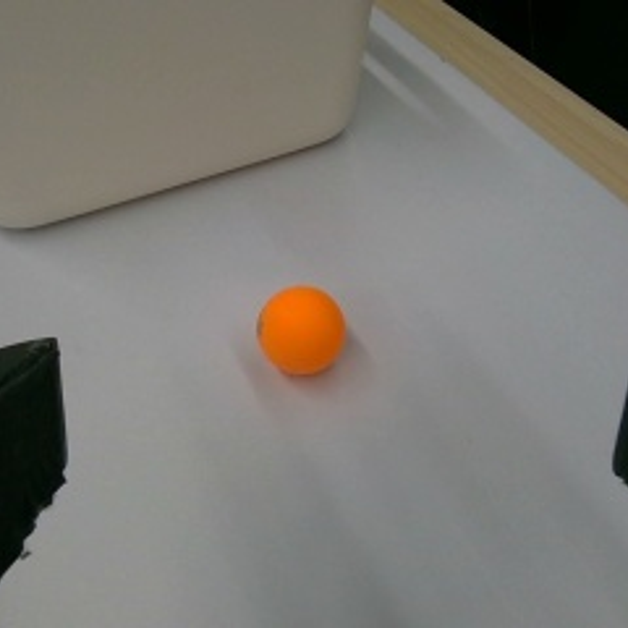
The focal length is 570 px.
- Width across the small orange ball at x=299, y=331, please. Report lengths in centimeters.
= 3.8
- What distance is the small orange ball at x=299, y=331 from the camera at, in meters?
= 0.245
